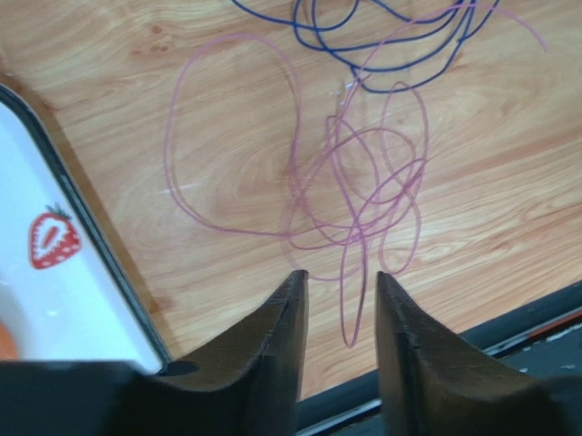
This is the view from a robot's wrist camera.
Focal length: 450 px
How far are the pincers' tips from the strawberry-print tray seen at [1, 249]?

24.9 centimeters

